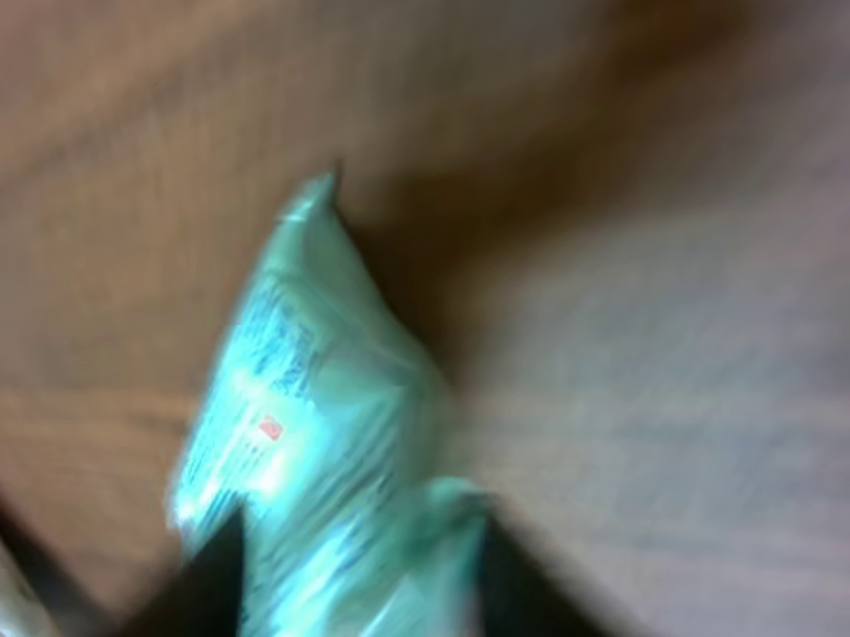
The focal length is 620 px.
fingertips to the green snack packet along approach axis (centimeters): 1
